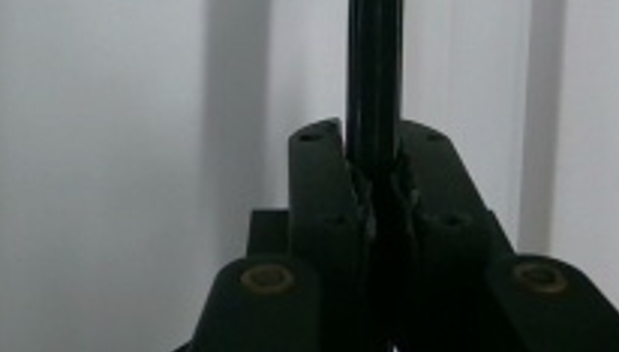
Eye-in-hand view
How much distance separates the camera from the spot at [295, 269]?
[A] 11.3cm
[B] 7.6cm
B
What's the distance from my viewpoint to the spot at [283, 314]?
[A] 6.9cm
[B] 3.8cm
A
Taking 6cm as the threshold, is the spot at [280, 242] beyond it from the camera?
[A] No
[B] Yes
B
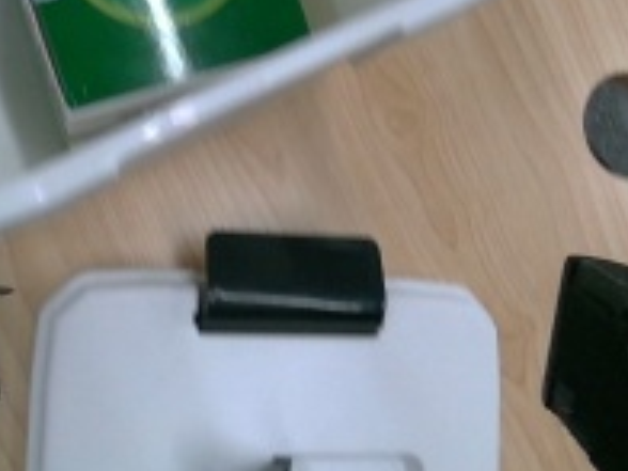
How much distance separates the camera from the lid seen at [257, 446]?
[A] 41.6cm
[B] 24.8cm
B
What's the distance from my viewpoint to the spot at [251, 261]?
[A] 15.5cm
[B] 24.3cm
B
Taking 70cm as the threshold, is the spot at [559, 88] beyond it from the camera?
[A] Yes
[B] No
B
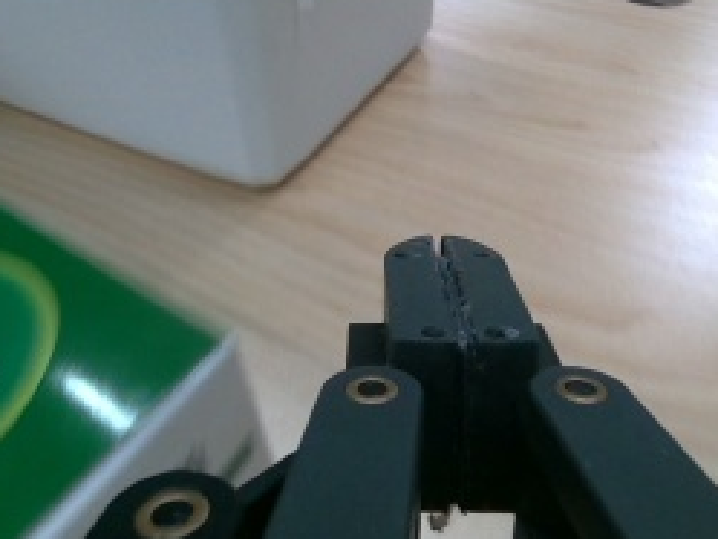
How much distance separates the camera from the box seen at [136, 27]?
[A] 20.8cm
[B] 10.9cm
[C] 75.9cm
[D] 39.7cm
A
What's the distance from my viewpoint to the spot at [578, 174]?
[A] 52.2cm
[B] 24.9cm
B
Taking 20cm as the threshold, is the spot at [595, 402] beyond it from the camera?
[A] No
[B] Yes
A
